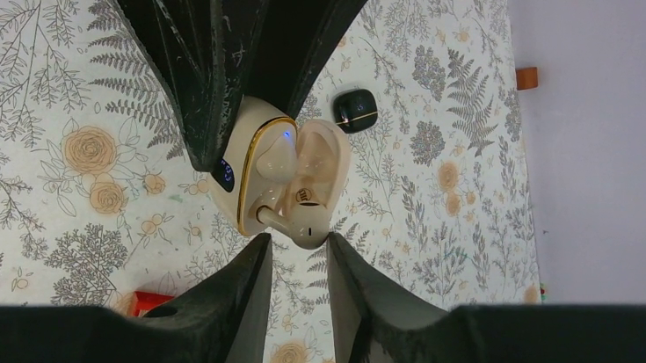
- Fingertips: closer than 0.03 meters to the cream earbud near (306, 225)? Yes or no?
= Yes.
